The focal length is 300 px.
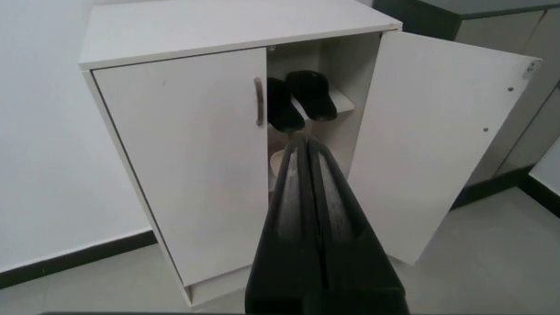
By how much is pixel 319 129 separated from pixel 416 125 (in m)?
0.339

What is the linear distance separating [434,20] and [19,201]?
1.086 m

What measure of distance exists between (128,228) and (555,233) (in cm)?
165.4

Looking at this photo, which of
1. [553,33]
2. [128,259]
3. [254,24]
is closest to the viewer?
[254,24]

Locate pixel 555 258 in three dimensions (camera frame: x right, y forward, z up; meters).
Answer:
(1.075, 1.157, -0.394)

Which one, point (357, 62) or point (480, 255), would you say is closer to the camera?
point (357, 62)

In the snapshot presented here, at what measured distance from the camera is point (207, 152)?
1.760 ft

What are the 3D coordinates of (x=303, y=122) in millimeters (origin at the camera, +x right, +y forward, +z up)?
(49, 632, 73)

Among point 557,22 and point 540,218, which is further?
point 540,218

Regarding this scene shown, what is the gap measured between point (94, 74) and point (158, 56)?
83mm

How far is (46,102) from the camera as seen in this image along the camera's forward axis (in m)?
0.654

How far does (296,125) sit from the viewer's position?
2.045ft

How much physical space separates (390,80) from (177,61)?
0.387m

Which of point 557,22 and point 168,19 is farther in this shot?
point 557,22

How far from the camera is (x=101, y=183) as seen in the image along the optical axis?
83.1 cm

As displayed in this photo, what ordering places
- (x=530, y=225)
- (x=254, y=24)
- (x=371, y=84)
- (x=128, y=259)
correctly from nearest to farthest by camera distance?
(x=254, y=24) < (x=371, y=84) < (x=128, y=259) < (x=530, y=225)

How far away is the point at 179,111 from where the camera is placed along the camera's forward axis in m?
0.465

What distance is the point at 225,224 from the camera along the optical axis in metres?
0.688

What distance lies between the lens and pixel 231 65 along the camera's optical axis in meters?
0.451

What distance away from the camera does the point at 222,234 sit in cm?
70.9

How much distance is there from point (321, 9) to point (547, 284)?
1.280 m

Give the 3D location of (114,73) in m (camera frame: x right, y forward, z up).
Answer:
(-0.217, 0.396, 0.109)

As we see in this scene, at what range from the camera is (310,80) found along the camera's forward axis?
2.443 ft
